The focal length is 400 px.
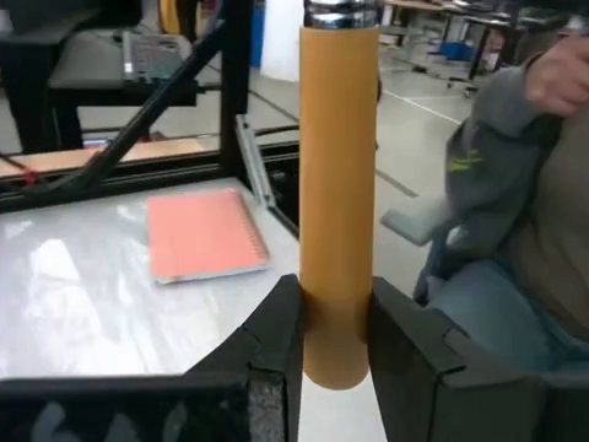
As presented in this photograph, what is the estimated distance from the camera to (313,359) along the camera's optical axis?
97 mm

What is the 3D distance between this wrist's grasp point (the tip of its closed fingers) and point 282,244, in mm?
501

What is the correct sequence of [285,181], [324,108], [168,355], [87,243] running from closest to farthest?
[324,108], [168,355], [87,243], [285,181]

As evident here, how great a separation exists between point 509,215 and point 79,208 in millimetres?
705

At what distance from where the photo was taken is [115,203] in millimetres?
637

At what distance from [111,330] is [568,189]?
2.118 feet

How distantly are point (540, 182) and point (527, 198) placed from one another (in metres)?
0.034

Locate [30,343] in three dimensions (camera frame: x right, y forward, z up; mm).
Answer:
(-262, 390, -121)

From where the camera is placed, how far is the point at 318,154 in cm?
8.4

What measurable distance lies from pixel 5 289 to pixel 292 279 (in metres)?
0.481

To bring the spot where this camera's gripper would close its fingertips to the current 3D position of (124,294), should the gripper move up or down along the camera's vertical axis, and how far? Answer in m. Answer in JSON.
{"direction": "down", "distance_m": 0.066}

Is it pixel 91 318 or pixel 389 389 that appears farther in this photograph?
pixel 91 318

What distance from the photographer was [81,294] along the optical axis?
0.459 m

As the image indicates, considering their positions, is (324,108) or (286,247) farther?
(286,247)

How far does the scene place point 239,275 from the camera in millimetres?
532

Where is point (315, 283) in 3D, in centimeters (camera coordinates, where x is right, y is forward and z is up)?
(0.5, 9.1, -1.4)

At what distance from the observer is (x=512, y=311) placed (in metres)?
0.697

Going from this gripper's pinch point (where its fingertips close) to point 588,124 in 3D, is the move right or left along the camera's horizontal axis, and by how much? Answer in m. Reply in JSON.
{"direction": "right", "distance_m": 0.398}

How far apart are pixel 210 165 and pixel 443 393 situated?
29.07 inches

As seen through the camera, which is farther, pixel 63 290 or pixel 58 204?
pixel 58 204

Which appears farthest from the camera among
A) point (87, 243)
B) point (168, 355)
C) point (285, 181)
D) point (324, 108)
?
point (285, 181)

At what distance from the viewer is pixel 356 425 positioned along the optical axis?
357 mm

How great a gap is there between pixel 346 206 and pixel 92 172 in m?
0.666

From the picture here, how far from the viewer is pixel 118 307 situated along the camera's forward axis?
44.9cm

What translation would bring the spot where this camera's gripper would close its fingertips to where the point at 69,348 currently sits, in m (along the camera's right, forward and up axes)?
(-0.234, 0.282, -0.105)

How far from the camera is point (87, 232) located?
0.564 m

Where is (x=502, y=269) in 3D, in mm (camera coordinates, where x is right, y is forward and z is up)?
(402, 758, -94)
